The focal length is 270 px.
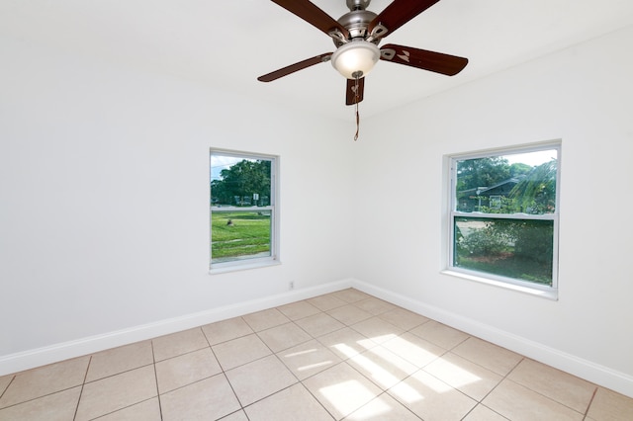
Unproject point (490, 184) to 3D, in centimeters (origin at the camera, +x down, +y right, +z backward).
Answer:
(-27, 179, -276)

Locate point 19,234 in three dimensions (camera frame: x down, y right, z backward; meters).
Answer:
(0.19, -2.35, -2.12)

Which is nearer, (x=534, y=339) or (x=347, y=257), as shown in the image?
(x=534, y=339)

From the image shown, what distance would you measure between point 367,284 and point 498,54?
3021mm

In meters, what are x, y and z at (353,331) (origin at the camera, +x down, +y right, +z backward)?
(1.27, 0.39, -2.80)

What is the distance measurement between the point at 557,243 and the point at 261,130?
3.17 meters

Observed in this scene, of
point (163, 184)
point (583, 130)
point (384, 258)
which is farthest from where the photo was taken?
point (384, 258)

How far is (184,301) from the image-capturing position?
282cm

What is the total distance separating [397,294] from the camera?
348cm

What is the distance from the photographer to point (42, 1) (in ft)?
5.56

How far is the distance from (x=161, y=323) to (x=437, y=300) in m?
2.96

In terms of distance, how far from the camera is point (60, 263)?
2.26m

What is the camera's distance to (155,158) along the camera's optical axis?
8.63 ft

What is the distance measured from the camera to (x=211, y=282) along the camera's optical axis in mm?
2975

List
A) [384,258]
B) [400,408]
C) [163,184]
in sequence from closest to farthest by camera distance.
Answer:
[400,408]
[163,184]
[384,258]

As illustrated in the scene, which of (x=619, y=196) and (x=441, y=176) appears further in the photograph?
(x=441, y=176)

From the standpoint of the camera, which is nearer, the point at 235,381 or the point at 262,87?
the point at 235,381

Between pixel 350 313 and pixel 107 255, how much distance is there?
259 cm

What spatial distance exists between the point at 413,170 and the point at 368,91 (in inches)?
42.7

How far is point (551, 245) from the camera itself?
2359 millimetres

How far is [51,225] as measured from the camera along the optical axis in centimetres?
222

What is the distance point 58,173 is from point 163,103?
1075 mm

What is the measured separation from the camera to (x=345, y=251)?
412cm
